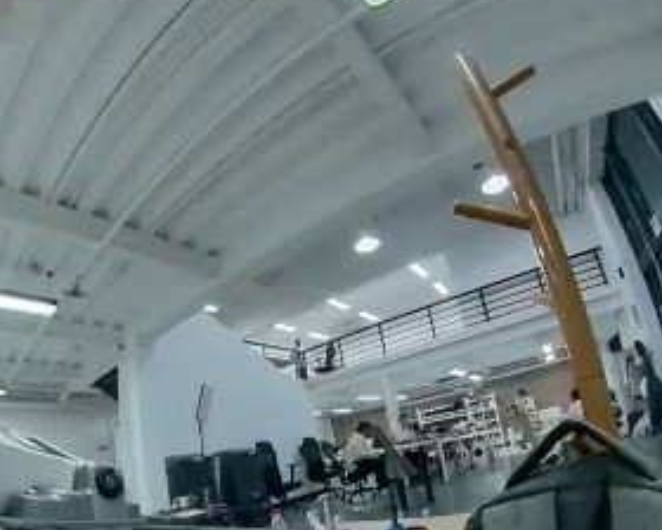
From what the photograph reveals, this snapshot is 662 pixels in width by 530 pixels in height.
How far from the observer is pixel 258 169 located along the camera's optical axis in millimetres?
2298

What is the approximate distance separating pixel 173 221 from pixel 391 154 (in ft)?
5.036

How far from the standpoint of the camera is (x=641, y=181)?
141.40 inches

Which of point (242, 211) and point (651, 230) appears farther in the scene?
point (651, 230)

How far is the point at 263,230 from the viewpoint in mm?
2706

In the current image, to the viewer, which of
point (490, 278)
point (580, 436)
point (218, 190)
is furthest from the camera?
point (490, 278)

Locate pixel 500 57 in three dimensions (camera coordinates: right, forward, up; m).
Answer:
(0.821, 1.709, 1.102)

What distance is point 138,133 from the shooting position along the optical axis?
1855 millimetres

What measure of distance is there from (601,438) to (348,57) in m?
1.765

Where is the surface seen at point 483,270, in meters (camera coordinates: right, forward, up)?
(2.228, 5.070, -0.014)

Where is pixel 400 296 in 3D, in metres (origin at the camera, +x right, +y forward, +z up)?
(1.064, 5.431, -0.464)

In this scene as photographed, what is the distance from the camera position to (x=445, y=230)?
5.001m

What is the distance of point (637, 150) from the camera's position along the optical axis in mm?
3467

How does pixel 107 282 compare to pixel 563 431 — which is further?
pixel 107 282

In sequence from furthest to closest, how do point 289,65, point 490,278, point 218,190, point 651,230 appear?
point 490,278 → point 651,230 → point 218,190 → point 289,65

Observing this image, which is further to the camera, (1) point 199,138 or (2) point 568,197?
(2) point 568,197

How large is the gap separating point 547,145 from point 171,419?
5.936m

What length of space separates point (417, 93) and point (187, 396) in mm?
3721

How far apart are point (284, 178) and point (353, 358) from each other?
372.2 centimetres

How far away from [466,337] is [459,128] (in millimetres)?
3642

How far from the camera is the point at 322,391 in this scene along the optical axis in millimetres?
5421

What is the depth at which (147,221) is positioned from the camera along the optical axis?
2453 millimetres

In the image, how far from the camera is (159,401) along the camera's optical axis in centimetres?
351.6
